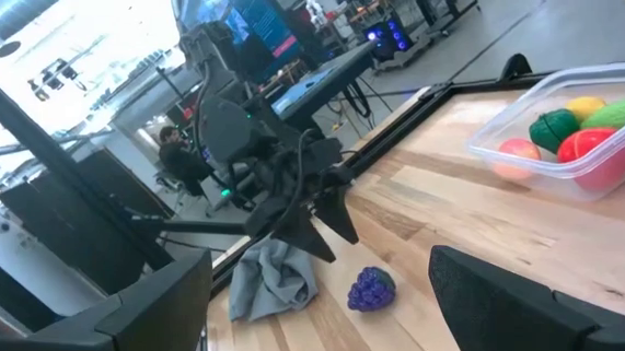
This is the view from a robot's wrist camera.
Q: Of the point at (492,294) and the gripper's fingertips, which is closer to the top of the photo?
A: the gripper's fingertips
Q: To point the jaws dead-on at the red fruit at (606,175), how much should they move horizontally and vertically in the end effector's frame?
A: right by 0.300 m / down by 0.043 m
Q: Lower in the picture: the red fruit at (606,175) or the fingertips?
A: the fingertips
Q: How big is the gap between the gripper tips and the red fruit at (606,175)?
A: 0.382 m
